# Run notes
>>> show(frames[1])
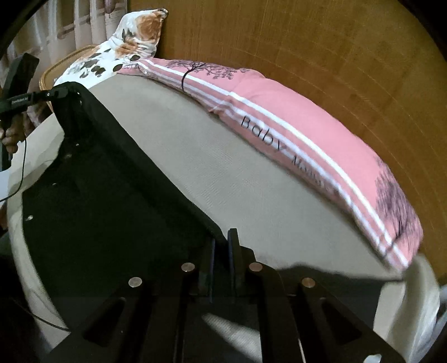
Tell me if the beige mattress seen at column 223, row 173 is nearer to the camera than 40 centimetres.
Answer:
Yep
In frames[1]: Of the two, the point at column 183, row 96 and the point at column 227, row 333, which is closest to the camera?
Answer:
The point at column 227, row 333
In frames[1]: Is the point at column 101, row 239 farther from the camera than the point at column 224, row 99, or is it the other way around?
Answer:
The point at column 224, row 99
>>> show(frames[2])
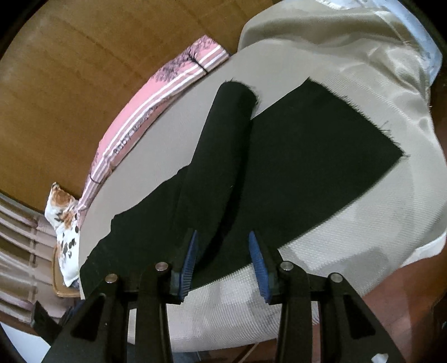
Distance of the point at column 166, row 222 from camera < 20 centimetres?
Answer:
Nope
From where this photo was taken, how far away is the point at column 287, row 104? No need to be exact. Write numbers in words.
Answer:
Twenty-three centimetres
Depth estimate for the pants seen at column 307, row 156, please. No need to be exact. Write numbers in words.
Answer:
Eighteen centimetres
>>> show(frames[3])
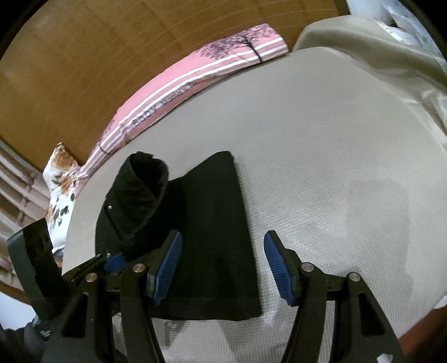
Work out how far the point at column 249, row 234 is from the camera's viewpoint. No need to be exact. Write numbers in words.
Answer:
Seventeen centimetres
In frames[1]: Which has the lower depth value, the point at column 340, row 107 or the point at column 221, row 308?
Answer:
The point at column 221, row 308
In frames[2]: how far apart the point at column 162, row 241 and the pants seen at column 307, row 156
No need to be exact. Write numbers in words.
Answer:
Twenty-five centimetres
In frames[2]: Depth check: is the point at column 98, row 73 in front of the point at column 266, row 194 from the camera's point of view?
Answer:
Nope
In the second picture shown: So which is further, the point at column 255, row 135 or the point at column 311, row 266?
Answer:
The point at column 255, row 135
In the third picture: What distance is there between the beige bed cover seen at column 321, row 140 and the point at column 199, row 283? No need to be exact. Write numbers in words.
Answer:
Twenty-three centimetres
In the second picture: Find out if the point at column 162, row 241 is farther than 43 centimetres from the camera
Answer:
Nope
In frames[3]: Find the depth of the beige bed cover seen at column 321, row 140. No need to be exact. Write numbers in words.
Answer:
Nineteen centimetres
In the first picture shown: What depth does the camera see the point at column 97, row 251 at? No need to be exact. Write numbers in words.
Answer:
Nineteen centimetres
